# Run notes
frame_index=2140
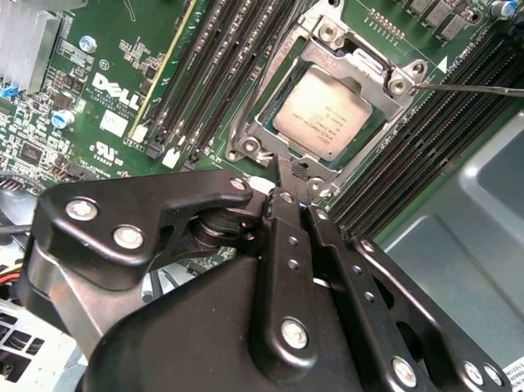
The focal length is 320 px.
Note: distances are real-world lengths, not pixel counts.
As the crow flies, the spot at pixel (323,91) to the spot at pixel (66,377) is 20 centimeters.
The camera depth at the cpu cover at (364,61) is 16 centimeters.
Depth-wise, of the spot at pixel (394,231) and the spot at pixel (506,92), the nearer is the spot at pixel (506,92).
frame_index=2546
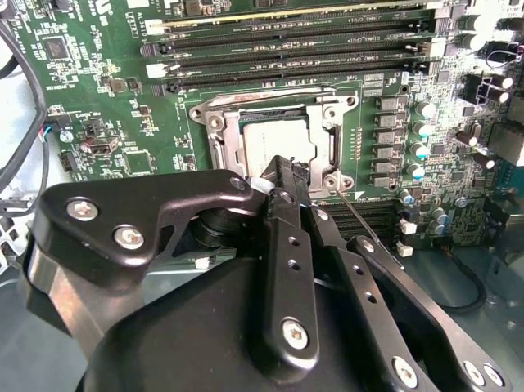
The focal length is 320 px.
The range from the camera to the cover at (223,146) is 20 centimeters.
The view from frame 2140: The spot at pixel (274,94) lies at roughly 17 centimeters from the camera.
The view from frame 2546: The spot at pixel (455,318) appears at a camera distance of 20 centimeters.
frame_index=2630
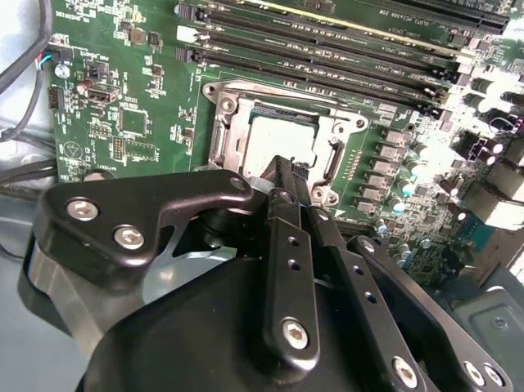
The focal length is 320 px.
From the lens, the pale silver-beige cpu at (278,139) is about 20 centimeters away.
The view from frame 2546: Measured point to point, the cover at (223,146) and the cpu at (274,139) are 3 centimeters apart.
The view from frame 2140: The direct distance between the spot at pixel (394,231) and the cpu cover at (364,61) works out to 11 centimeters.
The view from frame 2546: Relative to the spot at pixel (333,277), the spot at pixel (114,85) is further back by 10 centimeters.
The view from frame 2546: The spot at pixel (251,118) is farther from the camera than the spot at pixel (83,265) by 13 centimeters.
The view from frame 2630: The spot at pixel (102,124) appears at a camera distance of 21 centimeters.
